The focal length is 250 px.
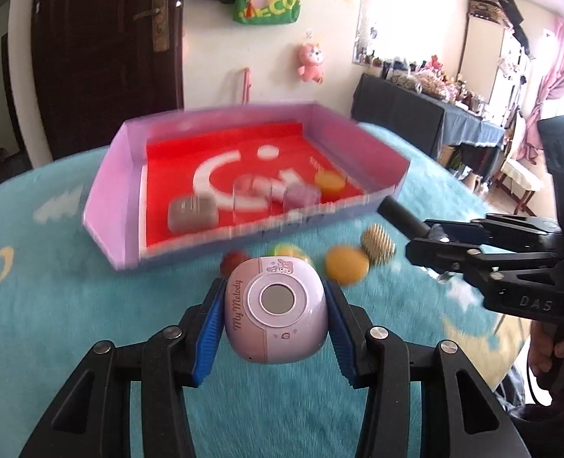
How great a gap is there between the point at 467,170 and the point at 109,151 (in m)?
2.407

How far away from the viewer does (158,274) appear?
184 millimetres

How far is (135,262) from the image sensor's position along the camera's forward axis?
156 millimetres

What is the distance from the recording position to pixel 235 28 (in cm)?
88.0

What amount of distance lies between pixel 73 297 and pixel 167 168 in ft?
0.682

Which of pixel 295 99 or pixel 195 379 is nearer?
pixel 195 379

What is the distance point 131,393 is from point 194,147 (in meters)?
0.311

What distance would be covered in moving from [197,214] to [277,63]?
1.234 m

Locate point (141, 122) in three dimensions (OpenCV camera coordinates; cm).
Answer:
(-19.2, -14.5, 27.4)

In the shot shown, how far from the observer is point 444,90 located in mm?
1106

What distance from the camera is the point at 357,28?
1061 millimetres

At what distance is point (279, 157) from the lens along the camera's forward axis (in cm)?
34.1

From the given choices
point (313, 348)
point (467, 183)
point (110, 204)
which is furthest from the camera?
point (467, 183)

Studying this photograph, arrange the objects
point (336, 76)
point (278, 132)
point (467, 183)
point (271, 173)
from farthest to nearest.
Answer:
point (467, 183), point (336, 76), point (278, 132), point (271, 173)

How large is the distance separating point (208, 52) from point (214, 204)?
1.125 metres

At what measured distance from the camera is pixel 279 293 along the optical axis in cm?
9.8

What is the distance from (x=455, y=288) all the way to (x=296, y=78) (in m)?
1.334

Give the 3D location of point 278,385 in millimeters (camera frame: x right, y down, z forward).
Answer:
(-1, 100, 133)

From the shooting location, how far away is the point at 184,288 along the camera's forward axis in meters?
0.179

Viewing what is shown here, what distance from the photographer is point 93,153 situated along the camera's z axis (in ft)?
1.094

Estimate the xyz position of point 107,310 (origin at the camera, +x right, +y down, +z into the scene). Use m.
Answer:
(-0.138, 0.066, 0.151)

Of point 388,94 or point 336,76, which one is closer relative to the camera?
point 388,94

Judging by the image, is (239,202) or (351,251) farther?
(239,202)
